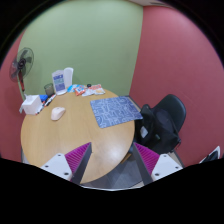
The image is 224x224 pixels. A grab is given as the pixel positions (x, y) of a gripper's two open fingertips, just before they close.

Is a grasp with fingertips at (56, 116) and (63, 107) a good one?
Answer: No

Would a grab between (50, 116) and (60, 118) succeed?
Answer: Yes

